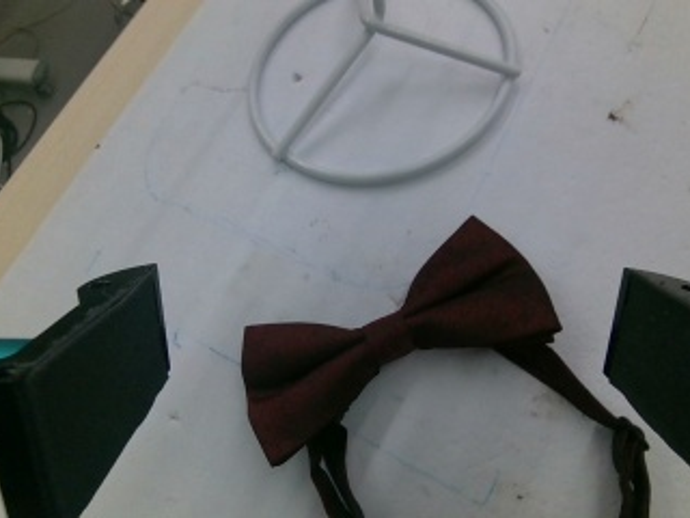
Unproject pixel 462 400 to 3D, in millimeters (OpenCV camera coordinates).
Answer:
(45, 54, 178)

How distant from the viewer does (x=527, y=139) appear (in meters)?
0.211

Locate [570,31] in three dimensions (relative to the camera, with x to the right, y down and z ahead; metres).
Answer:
(0.109, -0.110, 0.226)

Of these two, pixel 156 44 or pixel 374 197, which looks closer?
pixel 374 197

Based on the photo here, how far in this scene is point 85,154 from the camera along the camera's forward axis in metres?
0.293

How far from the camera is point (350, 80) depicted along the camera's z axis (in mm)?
245

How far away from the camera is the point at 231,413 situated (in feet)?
0.640

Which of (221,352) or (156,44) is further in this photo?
(156,44)

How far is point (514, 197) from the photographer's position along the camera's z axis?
0.664ft

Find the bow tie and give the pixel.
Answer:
(397, 333)

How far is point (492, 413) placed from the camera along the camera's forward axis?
0.571 ft

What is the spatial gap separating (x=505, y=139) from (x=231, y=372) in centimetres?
16.0

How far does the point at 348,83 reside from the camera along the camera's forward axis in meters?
0.245

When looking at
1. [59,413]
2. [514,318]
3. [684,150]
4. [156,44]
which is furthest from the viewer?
[156,44]

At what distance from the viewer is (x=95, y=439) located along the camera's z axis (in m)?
0.068

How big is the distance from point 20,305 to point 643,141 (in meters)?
0.307

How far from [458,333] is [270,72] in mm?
178

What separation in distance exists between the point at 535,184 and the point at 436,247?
5.1 centimetres
